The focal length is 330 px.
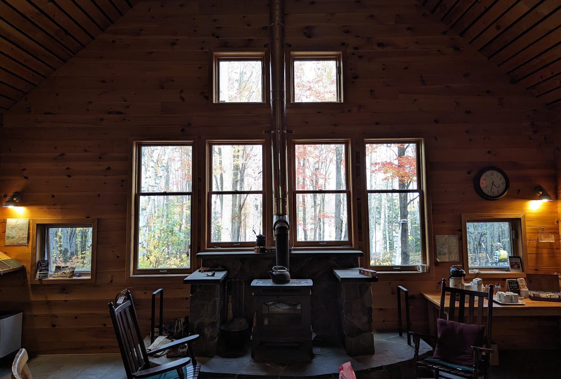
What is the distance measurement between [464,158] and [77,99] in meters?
5.10

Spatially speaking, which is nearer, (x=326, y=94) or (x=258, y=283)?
(x=258, y=283)

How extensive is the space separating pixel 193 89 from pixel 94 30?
144 cm

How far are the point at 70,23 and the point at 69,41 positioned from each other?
28cm

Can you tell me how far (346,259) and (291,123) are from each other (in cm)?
187

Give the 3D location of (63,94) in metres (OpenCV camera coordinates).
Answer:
(-2.84, -1.24, 4.35)

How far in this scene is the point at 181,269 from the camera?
4.23m

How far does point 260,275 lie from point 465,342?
2.20 meters

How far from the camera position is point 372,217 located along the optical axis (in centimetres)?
432

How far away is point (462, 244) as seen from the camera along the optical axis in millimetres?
4250

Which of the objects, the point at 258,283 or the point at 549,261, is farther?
the point at 549,261

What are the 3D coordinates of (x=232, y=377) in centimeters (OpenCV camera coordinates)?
(-44, 171, 304)

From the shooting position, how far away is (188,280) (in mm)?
3412

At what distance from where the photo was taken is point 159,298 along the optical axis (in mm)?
4156

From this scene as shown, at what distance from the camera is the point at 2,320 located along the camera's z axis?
3.76 meters

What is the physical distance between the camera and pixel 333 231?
14.1ft

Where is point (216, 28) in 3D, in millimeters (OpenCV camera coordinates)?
(-847, -2149, 4445)

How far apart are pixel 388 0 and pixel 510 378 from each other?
15.4 ft

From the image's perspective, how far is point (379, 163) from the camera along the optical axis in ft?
14.4

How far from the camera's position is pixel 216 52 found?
14.5 ft

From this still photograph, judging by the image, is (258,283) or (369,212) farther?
(369,212)
